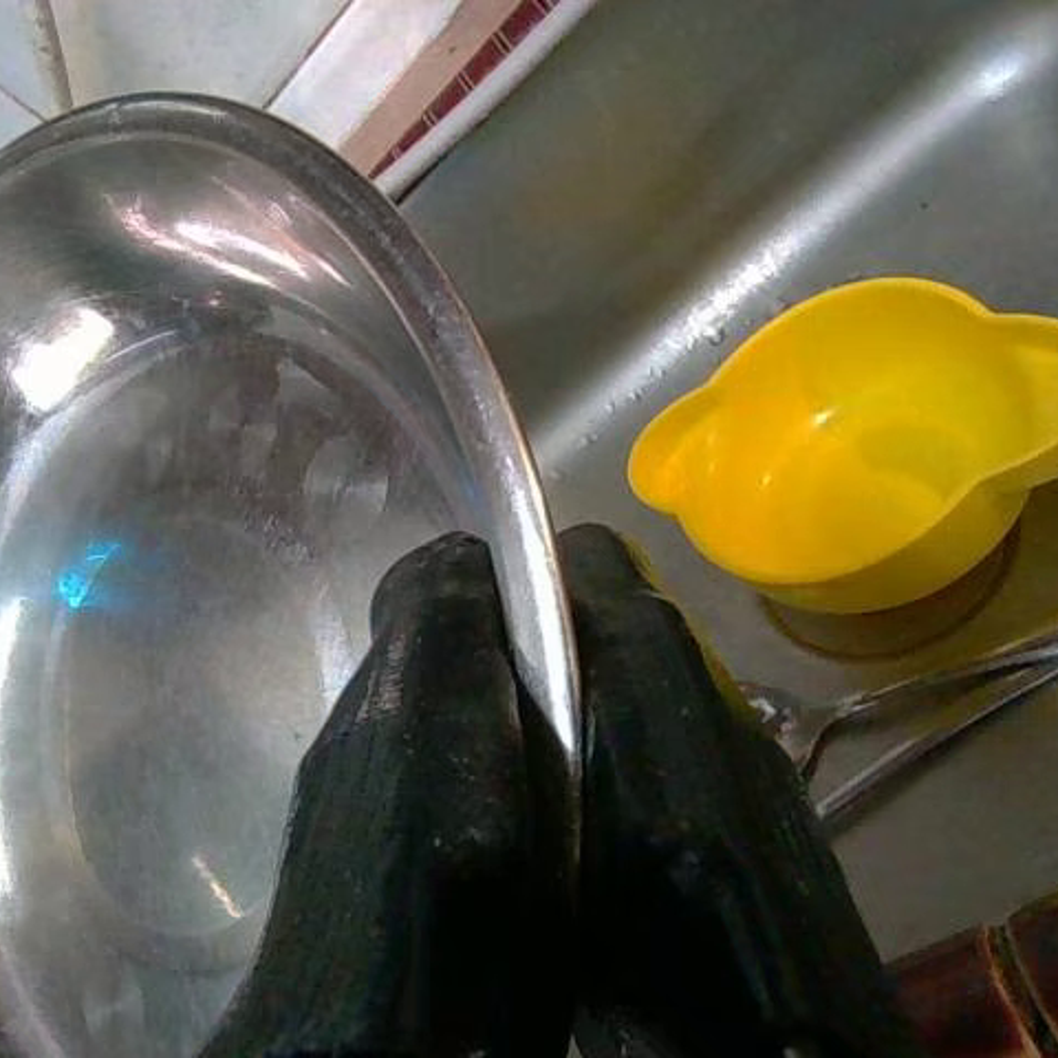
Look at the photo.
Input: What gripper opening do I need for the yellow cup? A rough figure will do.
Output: 11 cm
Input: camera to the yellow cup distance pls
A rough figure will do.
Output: 30 cm
